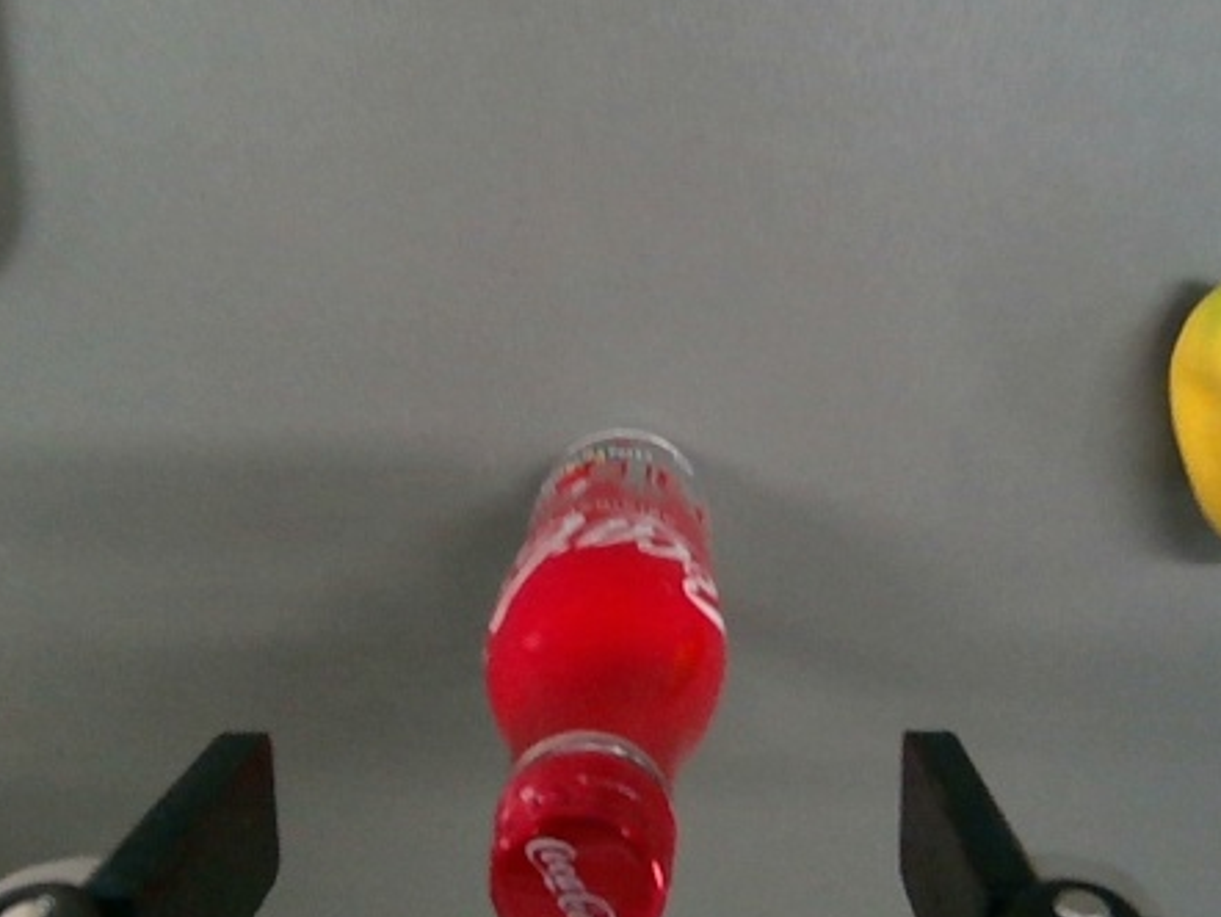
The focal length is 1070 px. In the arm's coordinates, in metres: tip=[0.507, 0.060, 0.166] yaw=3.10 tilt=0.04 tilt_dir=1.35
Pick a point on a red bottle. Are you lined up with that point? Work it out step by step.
Red bottle: at (603, 661)
Spot straight below the gripper: (575, 753)
Gap right in the picture ≈ 0.003 m
Gap up in the picture ≈ 0.001 m
Picture right, in the arm's axes = (cos(yaw), sin(yaw)) = (cos(3.10), sin(3.10)) = (-0.999, 0.042)
Picture up, in the arm's axes = (-sin(yaw), cos(yaw)) = (-0.042, -0.999)
Move = gap right × picture right + gap up × picture up = 0.003 × (-0.999, 0.042) + 0.001 × (-0.042, -0.999) = (-0.003, -0.001) m
New position = tip + move = (0.507, 0.060) + (-0.003, -0.001) = (0.504, 0.059) m
Distance to move = √((-0.003)² + (-0.001)²) = 0.003 m
Lined up (within 0.02 m)? 0.003 < 0.02, so yes
